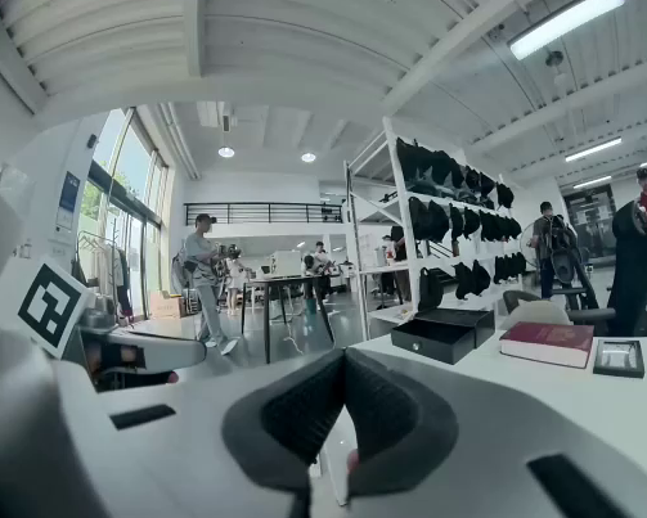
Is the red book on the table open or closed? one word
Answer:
Closed
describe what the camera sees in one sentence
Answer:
A wide-angle view over a gripper's dark jaws into a bright white workshop, with a table holding a red book and a black box, a white rack of black items, and several people in the background.
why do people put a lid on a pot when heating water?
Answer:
A lid traps heat and steam, so the water boils faster and uses less energy.
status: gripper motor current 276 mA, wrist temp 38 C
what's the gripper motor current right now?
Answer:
The gripper motor current is 276 mA.
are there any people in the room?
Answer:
Yes, several.
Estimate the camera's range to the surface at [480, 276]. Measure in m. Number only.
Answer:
1.11
